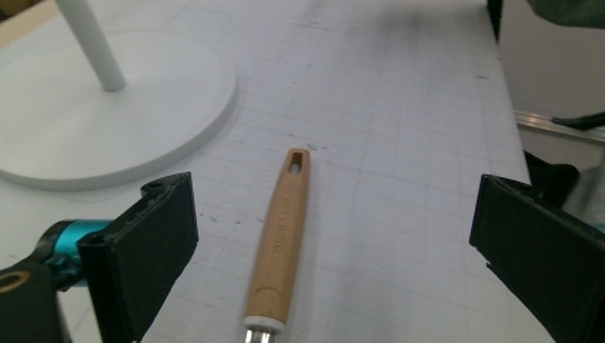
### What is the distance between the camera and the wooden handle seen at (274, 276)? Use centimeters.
16.0 centimeters

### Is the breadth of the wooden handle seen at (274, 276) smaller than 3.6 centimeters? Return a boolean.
True

